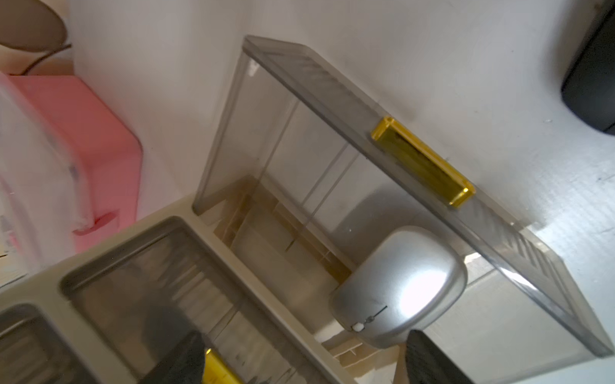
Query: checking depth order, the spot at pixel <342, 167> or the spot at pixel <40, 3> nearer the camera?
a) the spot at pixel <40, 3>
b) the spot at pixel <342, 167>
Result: b
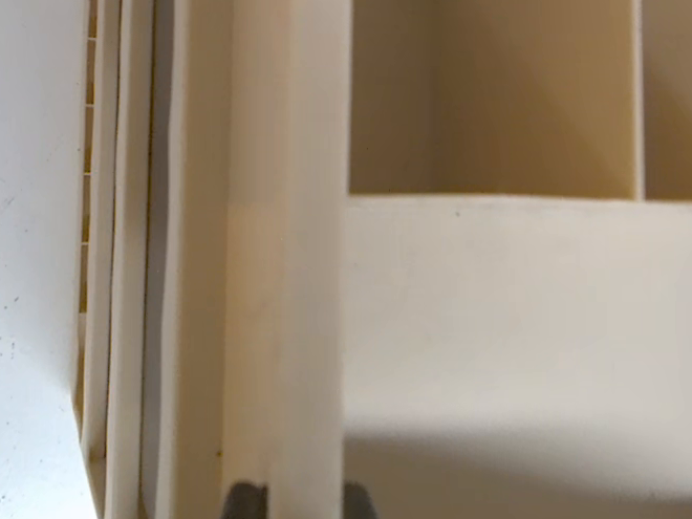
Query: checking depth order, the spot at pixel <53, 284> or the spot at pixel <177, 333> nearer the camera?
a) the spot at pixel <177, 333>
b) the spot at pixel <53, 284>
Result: a
